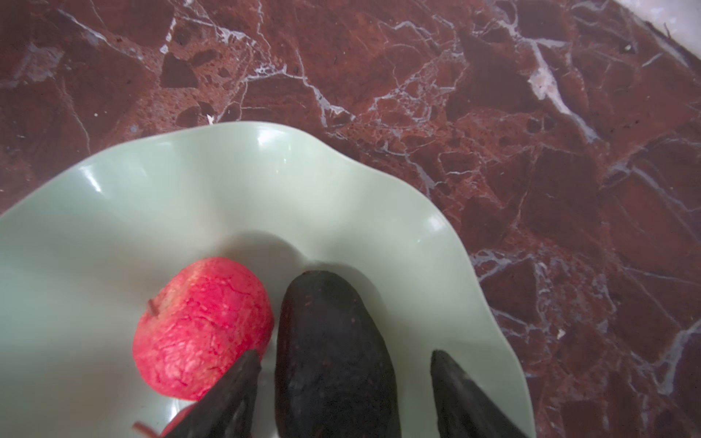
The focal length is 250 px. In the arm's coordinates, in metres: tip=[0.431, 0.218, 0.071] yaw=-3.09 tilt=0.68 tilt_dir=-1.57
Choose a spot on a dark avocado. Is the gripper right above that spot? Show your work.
Dark avocado: at (334, 371)
Where the gripper would land: (338, 360)
Offset right in the image ≈ -0.001 m
Offset up in the image ≈ -0.004 m
Image right, in the arm's axes = (cos(yaw), sin(yaw)) = (cos(-3.09), sin(-3.09)) = (-0.999, -0.052)
Image up, in the arm's axes = (-sin(yaw), cos(yaw)) = (0.052, -0.999)
Move = offset right * image right + offset up * image up = -0.001 * (-0.999, -0.052) + (-0.004) * (0.052, -0.999) = (0.001, 0.004) m
Target = tip + move = (0.431, 0.218) + (0.001, 0.004) = (0.432, 0.222) m
Distance to move = sqrt(0.001^2 + 0.004^2) = 0.004 m
Lined up (within 0.02 m)? 0.004 < 0.02, so yes
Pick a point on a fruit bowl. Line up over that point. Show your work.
Fruit bowl: at (239, 190)
Where the gripper would land: (338, 360)
Offset right in the image ≈ -0.044 m
Offset up in the image ≈ 0.065 m
Image right, in the arm's axes = (cos(yaw), sin(yaw)) = (cos(-3.09), sin(-3.09)) = (-0.999, -0.052)
Image up, in the arm's axes = (-sin(yaw), cos(yaw)) = (0.052, -0.999)
Move = offset right * image right + offset up * image up = -0.044 * (-0.999, -0.052) + 0.065 * (0.052, -0.999) = (0.047, -0.063) m
Target = tip + move = (0.431, 0.218) + (0.047, -0.063) = (0.478, 0.155) m
Distance to move = sqrt(0.047^2 + (-0.063)^2) = 0.079 m
Lined up already (within 0.02 m)? 0.079 >= 0.02, so no
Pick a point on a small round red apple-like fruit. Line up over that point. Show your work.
Small round red apple-like fruit: at (208, 318)
Where the gripper would land: (338, 360)
Offset right in the image ≈ -0.051 m
Offset up in the image ≈ 0.015 m
Image right, in the arm's axes = (cos(yaw), sin(yaw)) = (cos(-3.09), sin(-3.09)) = (-0.999, -0.052)
Image up, in the arm's axes = (-sin(yaw), cos(yaw)) = (0.052, -0.999)
Move = offset right * image right + offset up * image up = -0.051 * (-0.999, -0.052) + 0.015 * (0.052, -0.999) = (0.052, -0.012) m
Target = tip + move = (0.431, 0.218) + (0.052, -0.012) = (0.483, 0.206) m
Distance to move = sqrt(0.052^2 + (-0.012)^2) = 0.053 m
Lined up already (within 0.02 m)? 0.053 >= 0.02, so no
